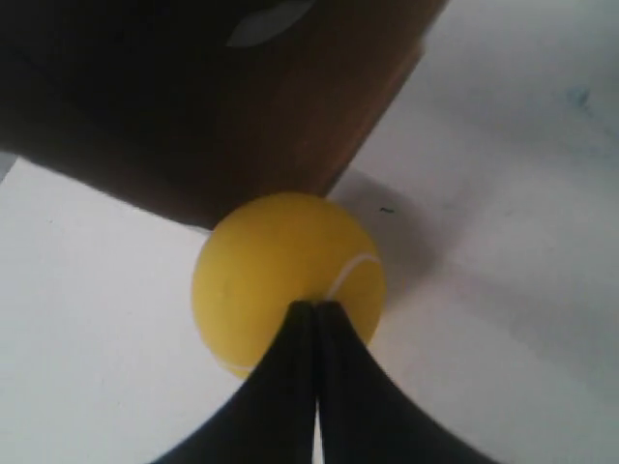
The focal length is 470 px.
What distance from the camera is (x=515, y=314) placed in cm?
14.5

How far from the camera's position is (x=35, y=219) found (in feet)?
0.989

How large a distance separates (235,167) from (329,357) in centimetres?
14.5

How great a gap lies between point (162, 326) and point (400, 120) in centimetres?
13.7

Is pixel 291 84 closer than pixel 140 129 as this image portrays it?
Yes

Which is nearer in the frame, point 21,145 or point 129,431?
point 21,145

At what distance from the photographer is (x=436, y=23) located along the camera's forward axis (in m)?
0.199

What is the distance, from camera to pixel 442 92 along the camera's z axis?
0.186 m

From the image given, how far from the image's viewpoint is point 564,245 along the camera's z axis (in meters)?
0.145

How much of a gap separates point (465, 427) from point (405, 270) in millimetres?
52

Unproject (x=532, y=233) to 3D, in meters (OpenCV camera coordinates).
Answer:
(0.071, 0.007, 0.151)

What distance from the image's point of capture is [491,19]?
187 mm

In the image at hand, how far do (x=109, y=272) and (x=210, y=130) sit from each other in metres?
0.090

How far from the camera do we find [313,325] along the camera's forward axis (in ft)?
0.334

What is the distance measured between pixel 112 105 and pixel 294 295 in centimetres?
21.3

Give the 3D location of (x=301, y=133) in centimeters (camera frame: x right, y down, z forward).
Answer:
(-0.3, -3.3, 20.8)

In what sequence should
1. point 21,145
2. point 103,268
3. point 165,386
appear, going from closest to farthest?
1. point 21,145
2. point 165,386
3. point 103,268

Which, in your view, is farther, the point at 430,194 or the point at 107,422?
the point at 107,422

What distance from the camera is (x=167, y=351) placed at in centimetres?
20.9

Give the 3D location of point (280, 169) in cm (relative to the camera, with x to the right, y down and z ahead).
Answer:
(-1.2, -1.8, 20.5)

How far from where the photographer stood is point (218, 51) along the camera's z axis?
26.1 centimetres

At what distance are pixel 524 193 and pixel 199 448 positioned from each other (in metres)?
0.132

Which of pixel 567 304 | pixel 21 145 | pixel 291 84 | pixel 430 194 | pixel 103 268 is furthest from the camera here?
pixel 103 268
